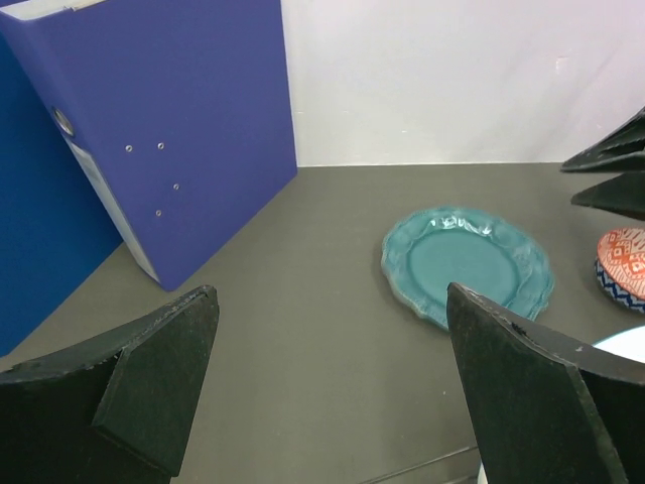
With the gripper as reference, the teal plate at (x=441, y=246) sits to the right.
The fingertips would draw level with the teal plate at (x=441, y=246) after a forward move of two hundred fifty-seven millimetres.
